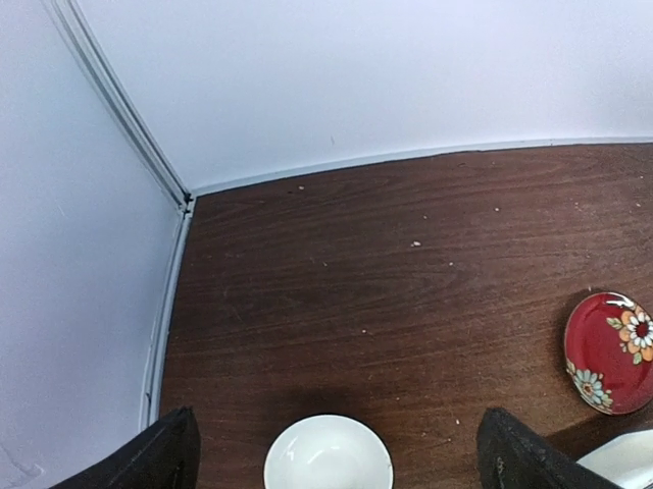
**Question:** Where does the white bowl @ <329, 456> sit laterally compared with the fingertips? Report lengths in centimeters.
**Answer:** Left by 1.0 centimetres.

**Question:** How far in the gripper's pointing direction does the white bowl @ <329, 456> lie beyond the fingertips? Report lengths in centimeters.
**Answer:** 13.5 centimetres.

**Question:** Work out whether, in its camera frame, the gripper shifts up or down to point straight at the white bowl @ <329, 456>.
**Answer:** Down.

